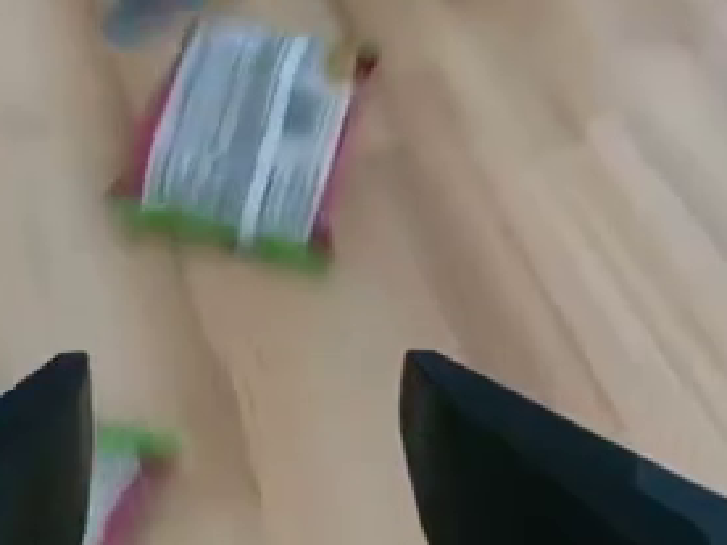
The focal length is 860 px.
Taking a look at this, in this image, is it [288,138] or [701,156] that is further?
[701,156]

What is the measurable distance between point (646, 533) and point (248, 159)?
0.374 m

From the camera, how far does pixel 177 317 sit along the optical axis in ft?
1.354

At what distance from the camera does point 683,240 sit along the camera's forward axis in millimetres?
467

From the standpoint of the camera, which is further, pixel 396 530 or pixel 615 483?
pixel 396 530

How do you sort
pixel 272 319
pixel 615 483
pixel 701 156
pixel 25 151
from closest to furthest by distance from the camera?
pixel 615 483 → pixel 272 319 → pixel 25 151 → pixel 701 156

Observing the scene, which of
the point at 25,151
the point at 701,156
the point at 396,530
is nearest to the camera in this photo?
the point at 396,530

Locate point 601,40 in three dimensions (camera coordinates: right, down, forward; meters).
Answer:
(0.135, -0.137, 0.539)

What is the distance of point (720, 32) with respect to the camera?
1.803ft

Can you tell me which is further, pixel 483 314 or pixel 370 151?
pixel 370 151

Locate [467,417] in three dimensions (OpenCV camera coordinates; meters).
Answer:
(0.010, 0.015, 0.091)

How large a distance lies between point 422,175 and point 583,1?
0.569 feet

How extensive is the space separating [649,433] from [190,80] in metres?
0.275

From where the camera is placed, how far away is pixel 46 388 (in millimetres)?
87

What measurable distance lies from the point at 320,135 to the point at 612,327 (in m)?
0.166

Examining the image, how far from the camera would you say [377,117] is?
49.1 cm

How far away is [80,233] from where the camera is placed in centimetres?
43.1

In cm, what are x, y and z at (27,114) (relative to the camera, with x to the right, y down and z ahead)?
(-19.5, -9.2, 47.0)

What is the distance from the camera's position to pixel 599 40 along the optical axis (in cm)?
53.8

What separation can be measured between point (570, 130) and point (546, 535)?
44.1 centimetres

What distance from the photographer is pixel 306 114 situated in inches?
17.46

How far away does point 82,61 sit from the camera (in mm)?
496

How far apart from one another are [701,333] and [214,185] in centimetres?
23.8
